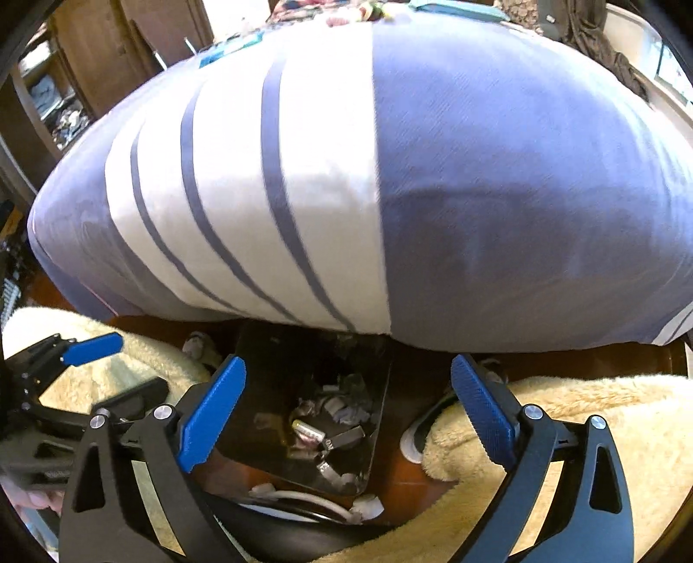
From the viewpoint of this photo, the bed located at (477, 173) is 9.5 centimeters away.
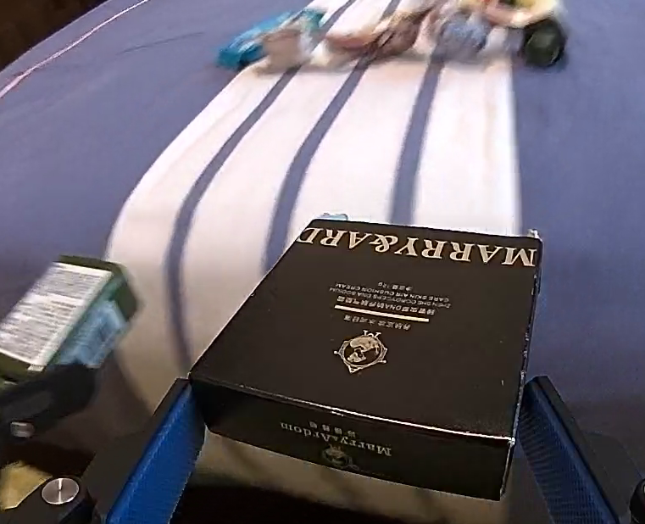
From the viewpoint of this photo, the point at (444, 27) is 29.5 centimeters away.
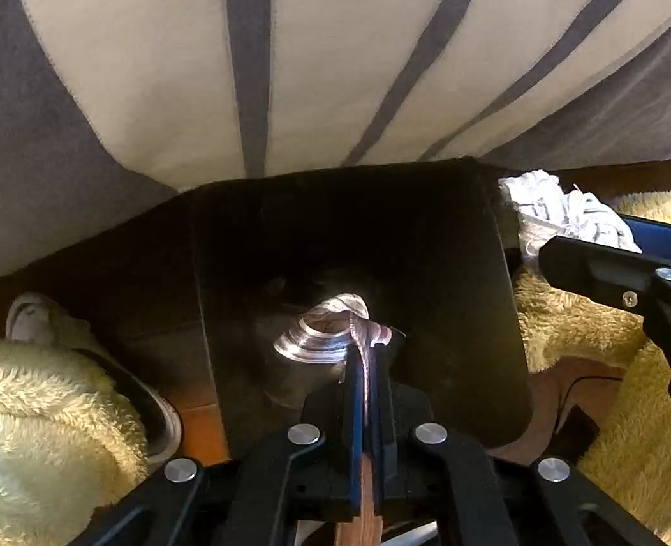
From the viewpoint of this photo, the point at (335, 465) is 7.5 centimeters away.
